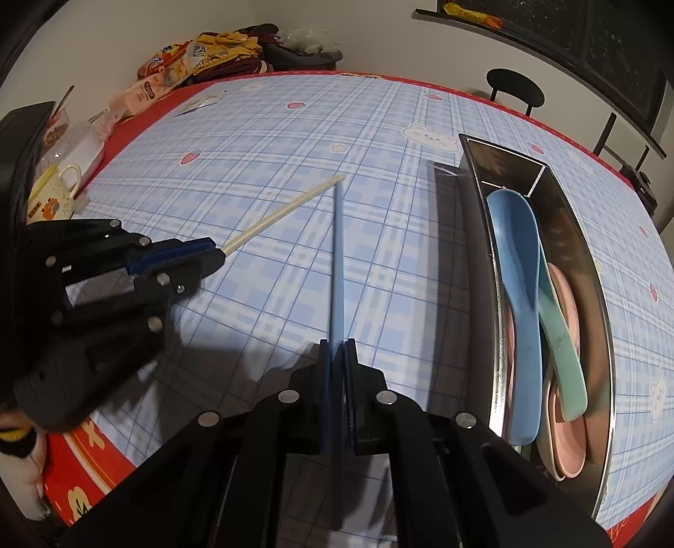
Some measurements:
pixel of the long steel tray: x=476, y=235
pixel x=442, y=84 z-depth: 0.836 m
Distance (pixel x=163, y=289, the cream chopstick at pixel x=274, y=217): 0.096 m
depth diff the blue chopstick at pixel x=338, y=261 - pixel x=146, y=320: 0.066 m
